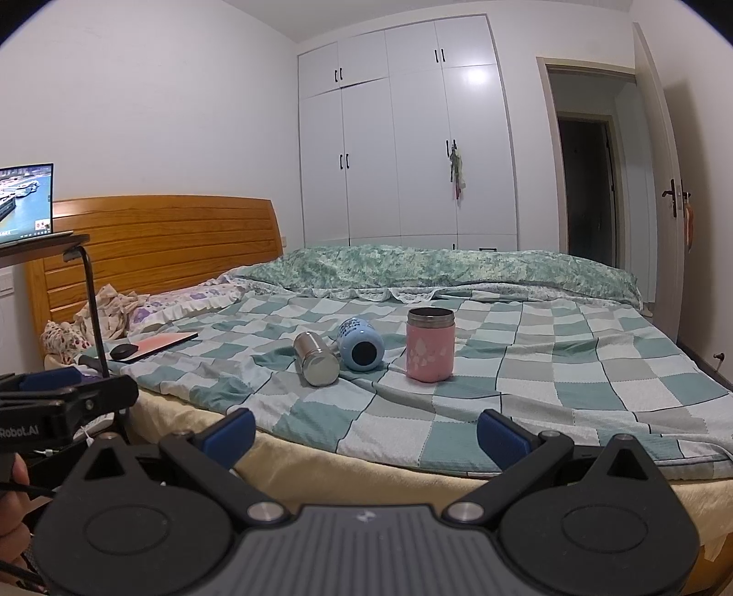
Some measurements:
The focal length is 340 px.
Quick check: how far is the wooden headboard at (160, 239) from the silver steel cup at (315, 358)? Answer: 142.0cm
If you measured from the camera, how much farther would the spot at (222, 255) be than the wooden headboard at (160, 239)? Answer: 41.5cm
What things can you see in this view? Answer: Bed, three cups, headboard, laptop, mouse, wardrobe, open door
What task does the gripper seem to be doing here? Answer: It seems to be about to pick up or rearrange the cups on the bed.
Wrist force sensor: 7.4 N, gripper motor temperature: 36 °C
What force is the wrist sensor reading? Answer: 7.4 N
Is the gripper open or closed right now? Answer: The gripper is open, with its two jaws spread well apart.
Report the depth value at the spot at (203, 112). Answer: 164.0cm
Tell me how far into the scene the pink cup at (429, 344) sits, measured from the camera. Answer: 53.5cm
